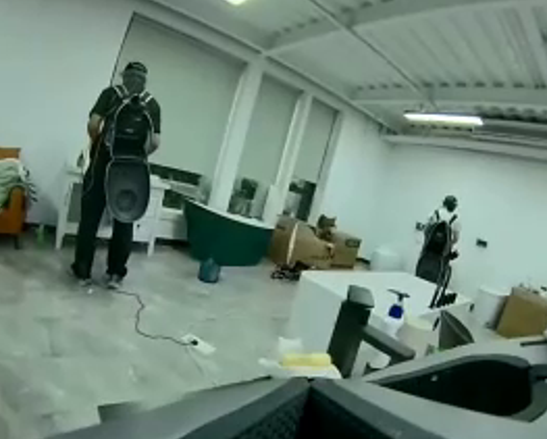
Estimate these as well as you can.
Find the depth of pixel (392, 179).
Answer:
5.36 m
Now determine: pixel (452, 296) or pixel (537, 211), which is farther from the camera?
Answer:
pixel (537, 211)
Which is farther away in this picture, pixel (541, 140) or pixel (527, 57)?
Answer:
pixel (541, 140)
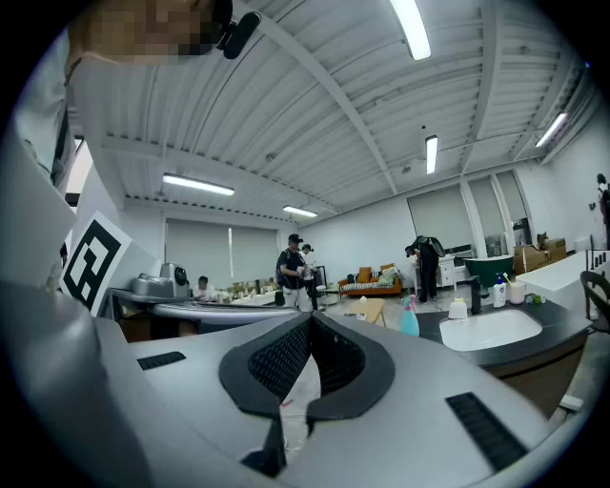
Find the depth of pixel (261, 133).
Answer:
1.55 m
Now determine: pixel (212, 297) or pixel (249, 153), which is farther from the camera?
Answer:
pixel (212, 297)
Which is farther away in this picture, pixel (213, 194) or pixel (386, 152)?
Answer:
pixel (213, 194)
